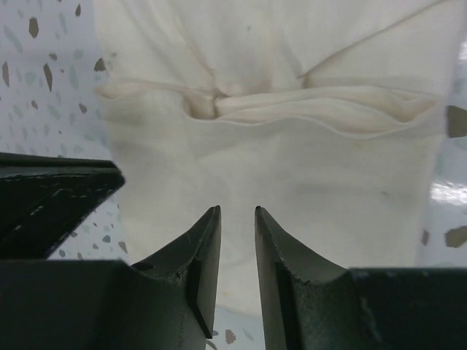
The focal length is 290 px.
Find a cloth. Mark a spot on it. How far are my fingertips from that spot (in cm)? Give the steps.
Where the fingertips would meet: pixel (236, 214), depth: about 14.9 cm
Cloth: pixel (299, 109), depth: about 18.8 cm
Ahead = object depth - fingertip depth = 18.8 - 14.9 = 3.9 cm
Right of the fingertips: about 4.1 cm
Down from the fingertips: about -6.4 cm
Straight-line distance = sqrt(ahead^2 + right^2 + down^2) = sqrt(3.9^2 + 4.1^2 + (-6.4)^2) = 8.5 cm
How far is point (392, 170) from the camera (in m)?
0.178
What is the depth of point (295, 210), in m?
0.216
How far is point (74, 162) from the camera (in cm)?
17.5
